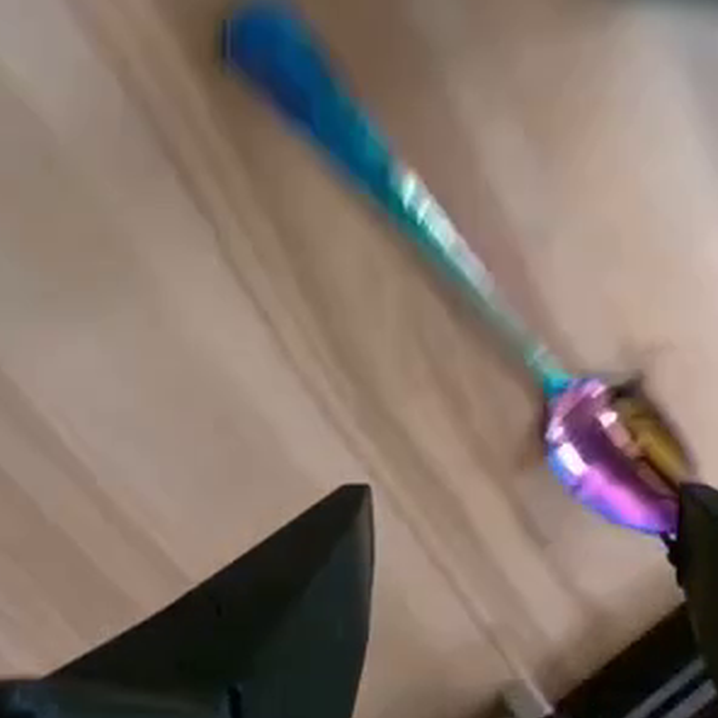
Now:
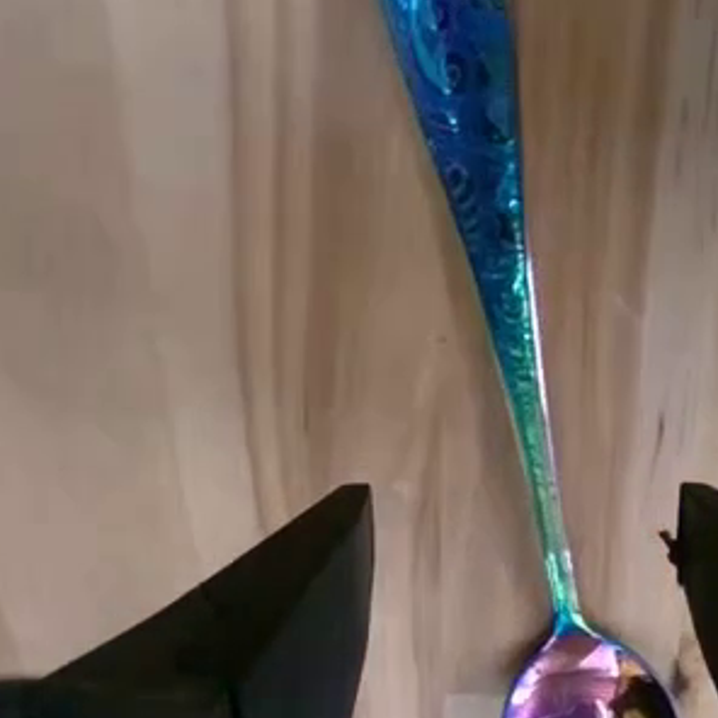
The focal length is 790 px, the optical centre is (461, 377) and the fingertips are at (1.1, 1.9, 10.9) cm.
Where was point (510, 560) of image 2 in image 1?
[506, 371]
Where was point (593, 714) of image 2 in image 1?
[604, 423]
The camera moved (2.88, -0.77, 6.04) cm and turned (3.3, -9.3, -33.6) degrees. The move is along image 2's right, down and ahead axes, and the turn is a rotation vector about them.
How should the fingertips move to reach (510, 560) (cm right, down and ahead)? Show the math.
Same point in image 1: (506, 371)
Lens distortion: small
Without the rotation = (506, 371) rotated by (-3.3, 9.3, 33.6) degrees = (612, 478)
Parallax in x = 612 - 510 = 102 px
Pixels from centre = 612 - 461 = 151 px
Depth = (focal length * move right - pixels from centre * move ahead) / parallax = (790 * 2.88 - 151 * 6.04) / 102 = (2275.2 - 912.04) / 102 = 1363.16 / 102 = 13.4 cm
Right of the camera = (x - centre x) * depth / focal length = (510 - 461) * 13.4 / 790 = 0.8 cm
Down from the camera = (y - centre y) * depth / focal length = (560 - 377) * 13.4 / 790 = 3.1 cm
From the fingertips = (right, down, depth) - fingertips = (0.8, 3.1, 13.4) - (1.1, 1.9, 10.9) = (-0.3, 1.2, 2.5) cm
If I closed now, would that point be between the fingertips? no
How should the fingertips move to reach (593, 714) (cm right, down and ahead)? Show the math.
Same point in image 1: (604, 423)
Lens distortion: small
Without the rotation = (604, 423) rotated by (-3.3, 9.3, 33.6) degrees = (670, 582)
Parallax in y = 582 - 714 = -132 px
Pixels from centre = 582 - 377 = 205 px
Depth = (focal length * move down - pixels from centre * move ahead) / parallax = (790 * (-0.77) - 205 * 6.04) / (-132) = (-608.3 - 1238.2) / (-132) = -1846.5 / (-132) = 14.0 cm
Right of the camera = (x - centre x) * depth / focal length = (593 - 461) * 14.0 / 790 = 2.3 cm
Down from the camera = (y - centre y) * depth / focal length = (714 - 377) * 14.0 / 790 = 6.0 cm
From the fingertips = (right, down, depth) - fingertips = (2.3, 6.0, 14.0) - (1.1, 1.9, 10.9) = (1.2, 4.1, 3.1) cm
If I closed now, would that point be between the fingertips? no
